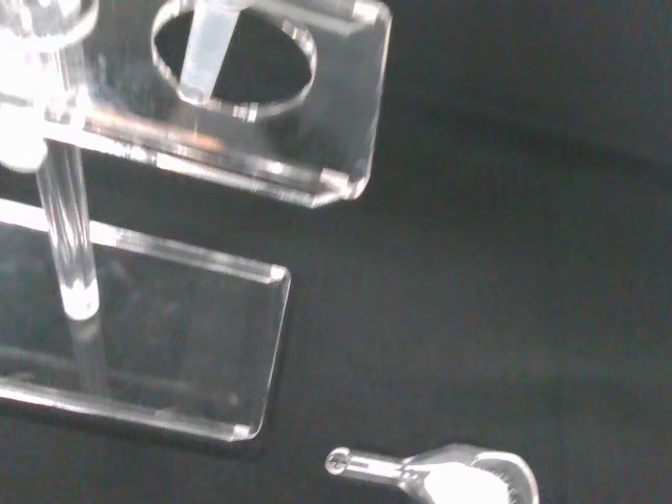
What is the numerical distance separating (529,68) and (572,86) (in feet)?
0.125

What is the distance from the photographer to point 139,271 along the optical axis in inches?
13.64

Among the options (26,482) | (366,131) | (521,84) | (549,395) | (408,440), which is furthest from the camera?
(521,84)

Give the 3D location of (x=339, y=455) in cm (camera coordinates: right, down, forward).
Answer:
(0.0, 10.1, 32.2)

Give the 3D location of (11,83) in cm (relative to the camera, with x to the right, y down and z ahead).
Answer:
(-8.4, -4.3, 16.6)

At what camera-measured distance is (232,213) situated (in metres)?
0.382

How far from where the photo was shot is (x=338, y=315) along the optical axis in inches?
14.31

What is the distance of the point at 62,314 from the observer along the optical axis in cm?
32.4

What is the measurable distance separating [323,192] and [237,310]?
192 millimetres

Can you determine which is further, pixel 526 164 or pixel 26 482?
pixel 526 164

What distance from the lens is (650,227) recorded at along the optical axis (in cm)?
46.4

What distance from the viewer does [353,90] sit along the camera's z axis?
179mm

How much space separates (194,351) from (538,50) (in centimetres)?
38.7

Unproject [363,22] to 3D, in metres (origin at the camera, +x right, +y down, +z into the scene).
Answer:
(0.007, -0.066, 0.185)

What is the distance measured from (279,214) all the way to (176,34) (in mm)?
159

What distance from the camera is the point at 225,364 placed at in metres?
0.332

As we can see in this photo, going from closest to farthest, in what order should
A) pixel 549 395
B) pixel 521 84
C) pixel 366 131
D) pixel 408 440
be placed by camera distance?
pixel 366 131 < pixel 408 440 < pixel 549 395 < pixel 521 84

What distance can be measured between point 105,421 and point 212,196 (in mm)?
143

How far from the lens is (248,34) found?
1.528 feet

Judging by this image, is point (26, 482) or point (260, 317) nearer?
point (26, 482)

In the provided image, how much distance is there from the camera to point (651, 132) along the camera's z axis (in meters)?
0.520

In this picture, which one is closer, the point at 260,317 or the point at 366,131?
the point at 366,131

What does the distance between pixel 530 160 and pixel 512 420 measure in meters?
0.201
